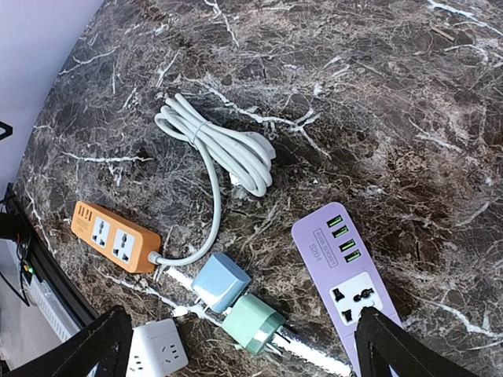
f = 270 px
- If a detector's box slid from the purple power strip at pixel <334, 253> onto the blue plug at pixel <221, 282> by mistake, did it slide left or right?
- left
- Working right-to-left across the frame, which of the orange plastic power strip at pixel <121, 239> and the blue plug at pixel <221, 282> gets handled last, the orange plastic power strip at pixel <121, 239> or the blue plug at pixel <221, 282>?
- the orange plastic power strip
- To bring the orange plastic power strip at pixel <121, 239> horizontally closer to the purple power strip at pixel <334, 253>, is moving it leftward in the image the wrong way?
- yes
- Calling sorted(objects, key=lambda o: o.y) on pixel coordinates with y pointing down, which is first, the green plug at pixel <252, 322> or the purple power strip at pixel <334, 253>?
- the purple power strip
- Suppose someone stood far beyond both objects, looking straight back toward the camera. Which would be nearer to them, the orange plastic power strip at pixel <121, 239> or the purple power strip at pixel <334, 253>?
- the orange plastic power strip
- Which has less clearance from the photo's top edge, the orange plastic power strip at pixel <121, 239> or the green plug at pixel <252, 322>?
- the orange plastic power strip
